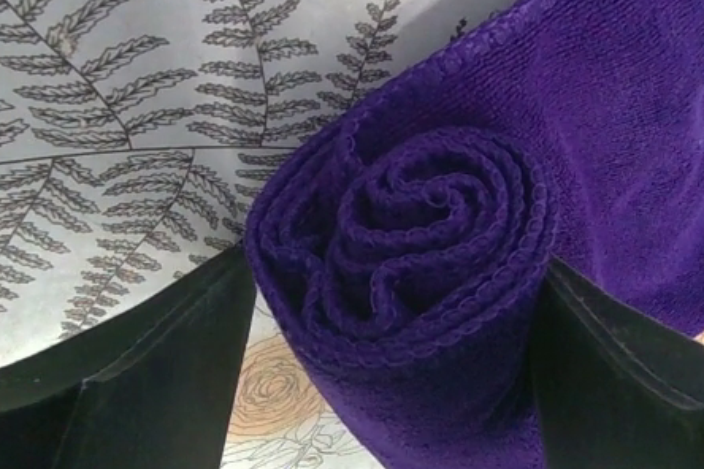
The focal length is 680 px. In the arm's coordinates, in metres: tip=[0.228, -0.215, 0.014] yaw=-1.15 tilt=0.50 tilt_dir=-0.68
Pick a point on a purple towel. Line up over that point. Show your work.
Purple towel: pixel (449, 200)
Where the gripper would land: (382, 261)
Offset right in the image ≈ 0.006 m
Offset up in the image ≈ 0.027 m
Image right, in the arm's axes = (cos(yaw), sin(yaw)) = (cos(-1.15), sin(-1.15)) = (0.408, -0.913)
Image up, in the arm's axes = (-sin(yaw), cos(yaw)) = (0.913, 0.408)
Move = offset right × image right + offset up × image up = 0.006 × (0.408, -0.913) + 0.027 × (0.913, 0.408) = (0.027, 0.006) m
Goal = tip + move = (0.228, -0.215) + (0.027, 0.006) = (0.255, -0.209) m
Distance to move = √(0.027² + 0.006²) = 0.028 m
Already lined up (within 0.02 m)? 0.028 ≥ 0.02, so no
